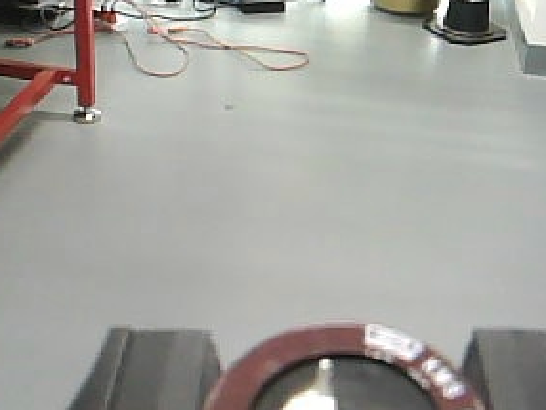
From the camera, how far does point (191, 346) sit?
0.363ft

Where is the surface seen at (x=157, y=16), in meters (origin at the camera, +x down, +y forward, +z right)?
(-0.653, 3.265, -0.398)

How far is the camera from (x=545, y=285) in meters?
2.015

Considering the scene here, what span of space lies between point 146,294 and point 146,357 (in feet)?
6.137

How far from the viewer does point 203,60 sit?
3.013m

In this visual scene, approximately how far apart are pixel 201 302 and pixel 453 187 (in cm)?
76.3

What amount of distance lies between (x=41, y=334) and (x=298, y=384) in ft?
5.931

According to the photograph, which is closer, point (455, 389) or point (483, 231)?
point (455, 389)

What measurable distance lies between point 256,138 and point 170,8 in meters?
0.988

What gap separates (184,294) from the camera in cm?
196.1

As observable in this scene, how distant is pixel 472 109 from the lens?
8.993ft

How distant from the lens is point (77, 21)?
2.507 m

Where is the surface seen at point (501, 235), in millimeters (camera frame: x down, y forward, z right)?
(72, 2174, 528)

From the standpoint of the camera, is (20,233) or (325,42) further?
(325,42)

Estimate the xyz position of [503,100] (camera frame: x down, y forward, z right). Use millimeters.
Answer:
(-317, 2811, 695)

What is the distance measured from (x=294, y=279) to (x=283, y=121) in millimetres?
748

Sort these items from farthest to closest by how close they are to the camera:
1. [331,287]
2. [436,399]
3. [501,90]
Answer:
1. [501,90]
2. [331,287]
3. [436,399]

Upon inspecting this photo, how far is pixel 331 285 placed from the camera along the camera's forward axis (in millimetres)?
1995

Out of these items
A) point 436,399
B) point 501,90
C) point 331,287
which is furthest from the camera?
point 501,90

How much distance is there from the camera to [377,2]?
342.5 cm

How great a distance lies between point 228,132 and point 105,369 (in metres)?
2.488

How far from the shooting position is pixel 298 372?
9.8 cm

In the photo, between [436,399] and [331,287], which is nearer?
[436,399]
